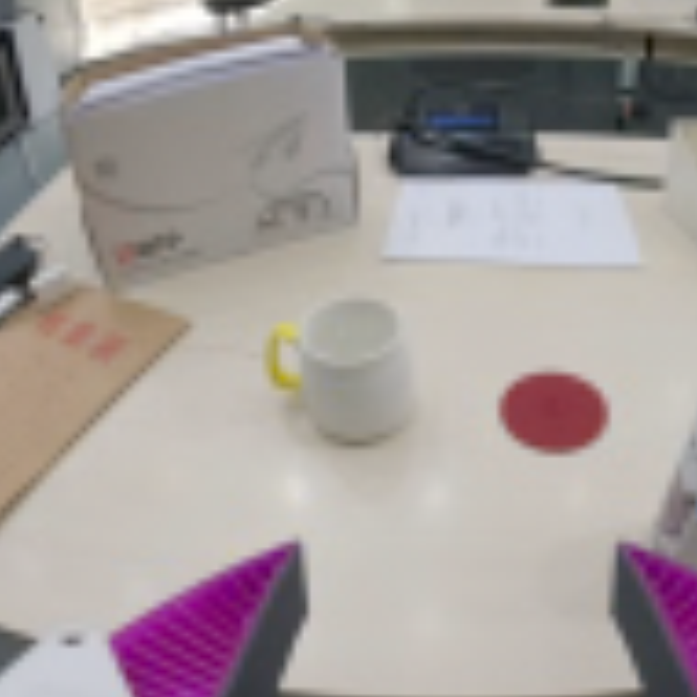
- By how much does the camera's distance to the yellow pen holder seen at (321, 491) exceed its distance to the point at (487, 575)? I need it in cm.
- No yellow pen holder in view, so I can't say.
- Looking at this photo, what's the depth of the white mug? I need it in cm.
- 48 centimeters.
- Point to the brown board.
- (18, 407)
- Point to a white box, then give the depth in cm.
- (216, 157), 68 centimeters
